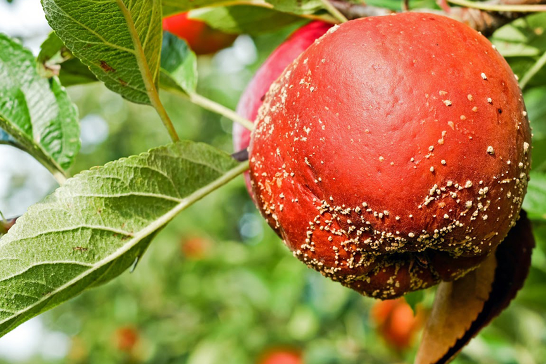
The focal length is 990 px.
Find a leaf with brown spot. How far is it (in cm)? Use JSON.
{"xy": [472, 304], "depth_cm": 28.5}
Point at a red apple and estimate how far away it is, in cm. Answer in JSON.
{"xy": [393, 152], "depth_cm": 23.7}
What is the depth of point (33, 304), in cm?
24.8
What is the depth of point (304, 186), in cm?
24.9
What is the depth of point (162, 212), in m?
0.265
